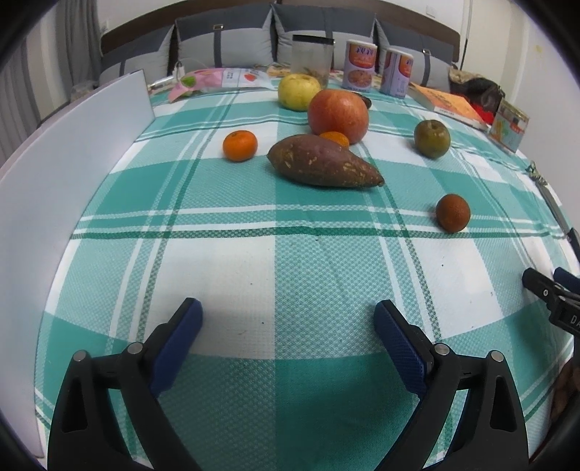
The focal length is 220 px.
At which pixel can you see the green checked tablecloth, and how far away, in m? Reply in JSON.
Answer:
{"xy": [290, 271], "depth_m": 0.129}

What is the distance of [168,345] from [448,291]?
0.161m

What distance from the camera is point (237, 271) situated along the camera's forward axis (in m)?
0.129

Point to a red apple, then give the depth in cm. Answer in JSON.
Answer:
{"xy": [338, 116], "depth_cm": 19.1}

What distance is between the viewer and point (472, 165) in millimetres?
230

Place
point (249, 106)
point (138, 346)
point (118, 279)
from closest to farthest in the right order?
1. point (138, 346)
2. point (118, 279)
3. point (249, 106)

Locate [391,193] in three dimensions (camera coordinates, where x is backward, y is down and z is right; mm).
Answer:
(-175, -40, 89)

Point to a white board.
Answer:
(72, 145)

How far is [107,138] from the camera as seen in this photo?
0.186 metres

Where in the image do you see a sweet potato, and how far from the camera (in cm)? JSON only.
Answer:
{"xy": [322, 161], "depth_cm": 15.3}

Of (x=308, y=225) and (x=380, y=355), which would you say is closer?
(x=380, y=355)

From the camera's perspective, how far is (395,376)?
0.090m

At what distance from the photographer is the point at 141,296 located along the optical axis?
116 mm

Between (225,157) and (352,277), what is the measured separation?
163mm

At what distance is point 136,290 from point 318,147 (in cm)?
16.1

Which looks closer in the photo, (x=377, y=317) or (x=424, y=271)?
(x=377, y=317)

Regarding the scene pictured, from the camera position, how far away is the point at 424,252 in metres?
0.138

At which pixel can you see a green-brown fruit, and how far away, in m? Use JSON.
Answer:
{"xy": [431, 139], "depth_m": 0.198}

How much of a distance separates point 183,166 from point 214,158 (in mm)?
32

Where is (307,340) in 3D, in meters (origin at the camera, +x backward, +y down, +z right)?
(-0.105, 0.051, 0.010)

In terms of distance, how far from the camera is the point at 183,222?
0.501 feet

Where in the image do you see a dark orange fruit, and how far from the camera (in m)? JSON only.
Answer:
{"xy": [452, 212], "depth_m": 0.138}

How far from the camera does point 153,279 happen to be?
0.124 meters
